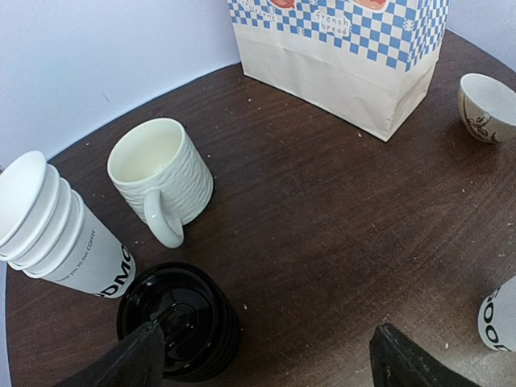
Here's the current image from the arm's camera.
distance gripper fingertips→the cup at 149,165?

26.8 cm

